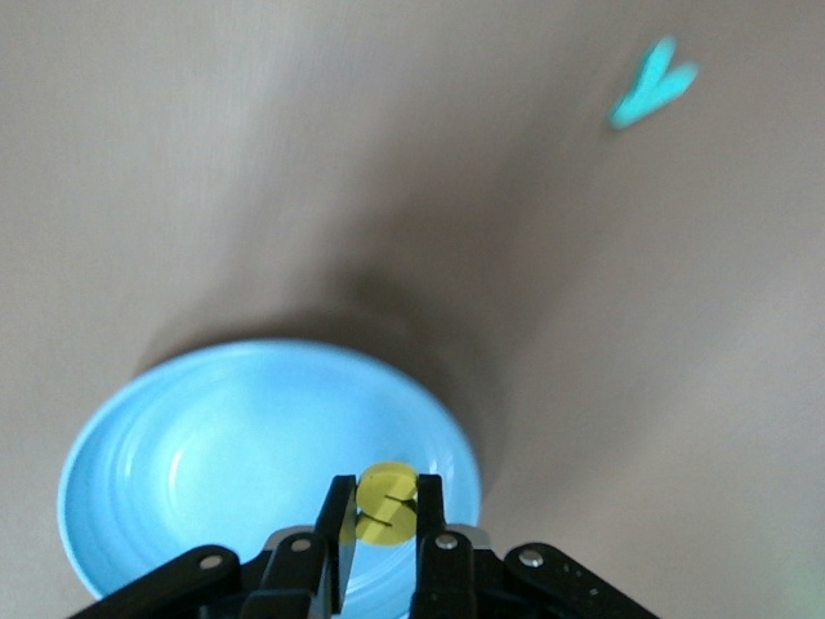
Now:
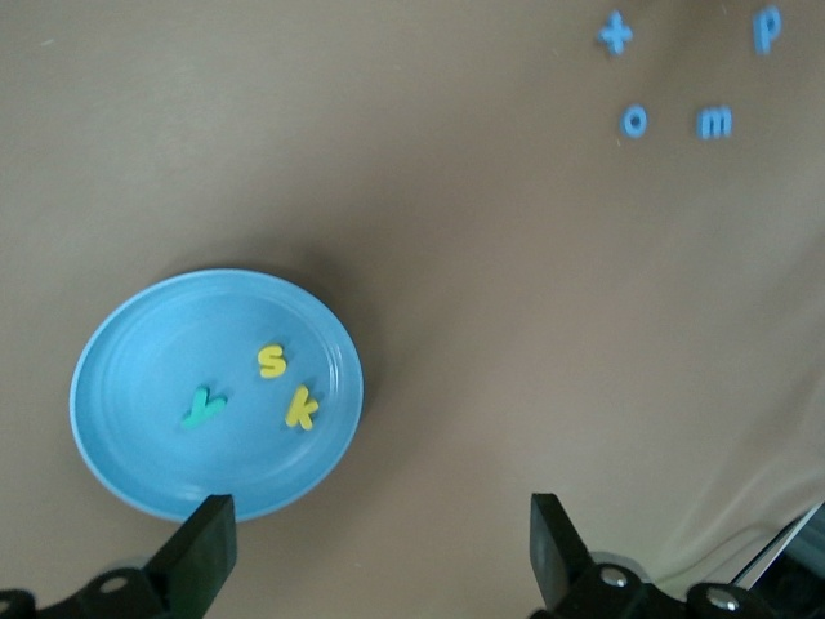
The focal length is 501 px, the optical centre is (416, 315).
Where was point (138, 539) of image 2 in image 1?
out of view
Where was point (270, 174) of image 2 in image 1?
[259, 164]
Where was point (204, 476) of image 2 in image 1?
hidden
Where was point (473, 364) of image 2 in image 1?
[658, 394]
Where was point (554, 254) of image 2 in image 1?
[805, 185]
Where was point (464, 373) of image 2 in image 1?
[644, 409]
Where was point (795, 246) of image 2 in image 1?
out of view
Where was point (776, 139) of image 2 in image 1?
out of view
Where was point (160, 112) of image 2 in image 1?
[52, 103]
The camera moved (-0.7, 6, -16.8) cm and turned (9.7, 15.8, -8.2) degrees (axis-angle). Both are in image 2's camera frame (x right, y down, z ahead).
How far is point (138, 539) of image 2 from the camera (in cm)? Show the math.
In image 1: out of view, so can't triangulate
Estimated depth ≈ 38.9 cm
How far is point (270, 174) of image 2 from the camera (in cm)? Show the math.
In image 1: (259, 164)
Lens distortion: small
Corrected for the turn = (259, 164) rotated by (-9.7, -15.8, 8.2) degrees = (120, 207)
Disparity in x = 120 − 270 = -150 px
Pixels from centre = 120 − 416 = -296 px
Depth = (focal length × move right − pixels from centre × move ahead) / disparity = (501 × (-0.7) − (-296) × (-16.8)) / (-150) = (-350.7 − 4972.8) / (-150) = -5323.5 / (-150) = 35.5 cm
